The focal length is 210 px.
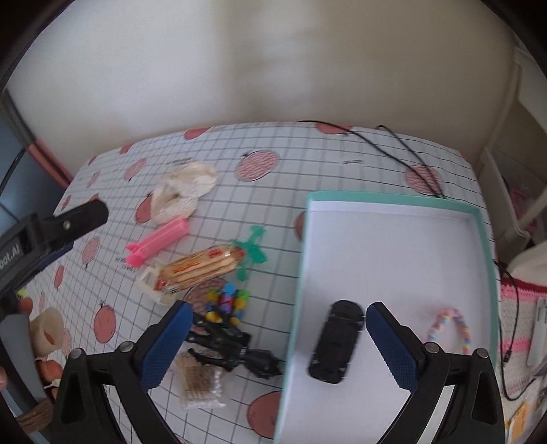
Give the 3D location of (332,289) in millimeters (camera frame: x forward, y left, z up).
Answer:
(197, -54, -48)

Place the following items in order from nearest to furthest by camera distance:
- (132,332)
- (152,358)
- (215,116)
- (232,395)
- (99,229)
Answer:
1. (152,358)
2. (232,395)
3. (132,332)
4. (99,229)
5. (215,116)

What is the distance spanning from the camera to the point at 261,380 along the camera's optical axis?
0.559ft

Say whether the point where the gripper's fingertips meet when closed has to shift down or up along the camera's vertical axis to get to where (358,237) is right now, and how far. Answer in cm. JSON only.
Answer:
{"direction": "up", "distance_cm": 4.0}

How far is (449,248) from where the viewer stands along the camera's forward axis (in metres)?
0.184

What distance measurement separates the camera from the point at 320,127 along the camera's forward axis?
317 millimetres

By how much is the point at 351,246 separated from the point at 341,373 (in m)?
0.127

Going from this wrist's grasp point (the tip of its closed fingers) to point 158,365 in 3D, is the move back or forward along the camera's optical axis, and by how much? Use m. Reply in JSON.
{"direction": "back", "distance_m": 0.066}

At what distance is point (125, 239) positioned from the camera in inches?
11.29

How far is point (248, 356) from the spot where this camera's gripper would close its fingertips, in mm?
71

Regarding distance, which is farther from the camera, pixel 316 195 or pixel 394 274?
pixel 316 195

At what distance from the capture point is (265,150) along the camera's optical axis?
0.313 m

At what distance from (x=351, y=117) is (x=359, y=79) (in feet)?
0.290

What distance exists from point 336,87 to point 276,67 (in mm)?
119

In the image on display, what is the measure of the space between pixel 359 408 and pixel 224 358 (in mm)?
134

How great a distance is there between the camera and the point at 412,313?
0.549 ft

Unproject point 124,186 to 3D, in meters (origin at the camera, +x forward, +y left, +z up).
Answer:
(0.362, 0.337, 0.118)

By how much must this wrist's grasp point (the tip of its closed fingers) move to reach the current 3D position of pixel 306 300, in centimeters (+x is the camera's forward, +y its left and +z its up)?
(6.7, -2.7, -2.2)

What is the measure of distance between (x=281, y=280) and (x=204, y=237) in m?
0.115

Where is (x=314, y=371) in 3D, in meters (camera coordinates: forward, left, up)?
(0.146, -0.030, -0.106)

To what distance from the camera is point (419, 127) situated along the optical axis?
0.305 meters

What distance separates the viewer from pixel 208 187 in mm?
275

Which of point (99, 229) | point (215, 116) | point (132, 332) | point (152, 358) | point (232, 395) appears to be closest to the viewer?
point (152, 358)

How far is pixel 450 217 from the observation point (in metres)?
0.195

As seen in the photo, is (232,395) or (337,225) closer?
(232,395)

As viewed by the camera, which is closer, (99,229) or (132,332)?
(132,332)

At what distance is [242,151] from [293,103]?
16.7 centimetres
